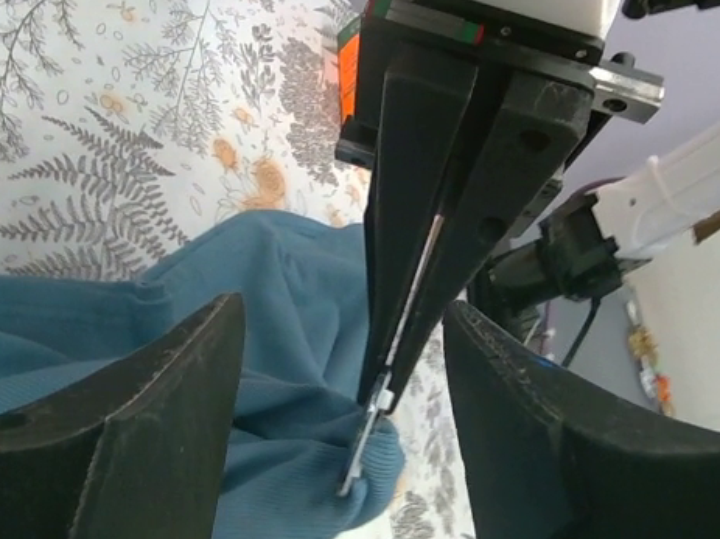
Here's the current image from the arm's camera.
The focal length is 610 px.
Operator: I'd like the distance from the camera to point (x=352, y=17).
Robot: 64.5 centimeters
Operator: What depth would a depth sensor at the camera report for point (x=330, y=533)?
Robot: 19.5 centimeters
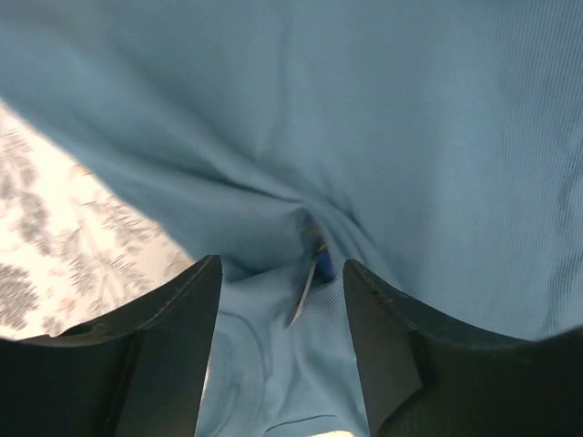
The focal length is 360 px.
Operator: I'd like the distance from the camera to point (x=555, y=221).
Robot: 21.1 centimeters
Operator: What depth would a depth sensor at the camera report for point (x=472, y=128)?
Robot: 19.8 centimeters
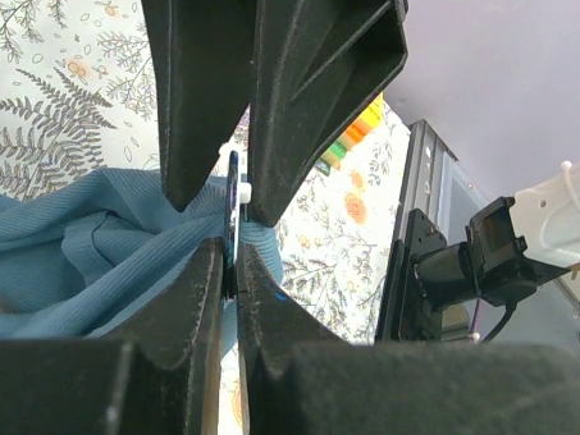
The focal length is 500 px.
Operator: I'd like the distance from the camera to point (x=467, y=315).
Robot: 64.3 centimeters
Operator: What depth would a depth sensor at the camera report for point (x=233, y=237)?
Robot: 14.0 centimeters
